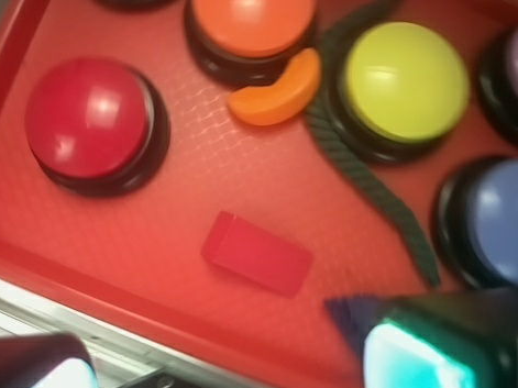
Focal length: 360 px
How wide is the red button at (86, 120) where the fingers would close on it (meters)? A rough figure will do.
Around 0.07 m, I'd say.
Estimate how far from the lens the red button at (86, 120) is. In meters, please. A rough figure will do.
Roughly 0.20 m from the viewpoint.
